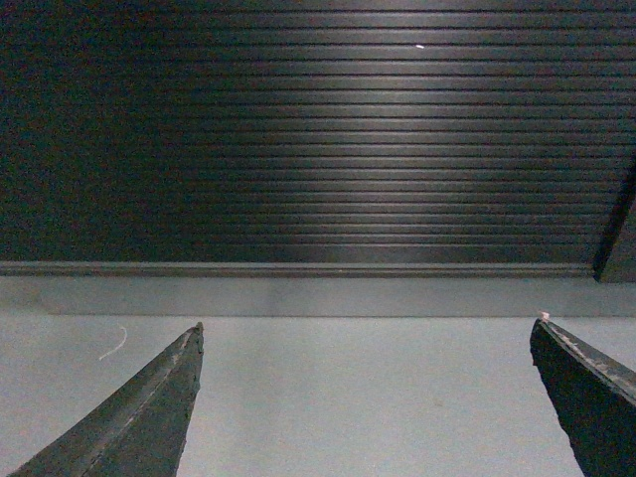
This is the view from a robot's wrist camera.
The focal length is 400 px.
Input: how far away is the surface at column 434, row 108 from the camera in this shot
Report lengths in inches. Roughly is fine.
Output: Around 26 inches.
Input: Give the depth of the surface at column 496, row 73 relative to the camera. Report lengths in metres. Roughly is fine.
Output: Around 0.64 metres.
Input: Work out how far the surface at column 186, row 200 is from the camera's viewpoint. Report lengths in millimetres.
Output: Around 748 millimetres.
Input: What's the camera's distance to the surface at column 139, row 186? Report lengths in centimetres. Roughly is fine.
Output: Around 73 centimetres.
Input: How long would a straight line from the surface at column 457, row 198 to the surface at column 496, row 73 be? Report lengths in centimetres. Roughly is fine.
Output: Around 22 centimetres.
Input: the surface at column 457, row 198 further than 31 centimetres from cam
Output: Yes.
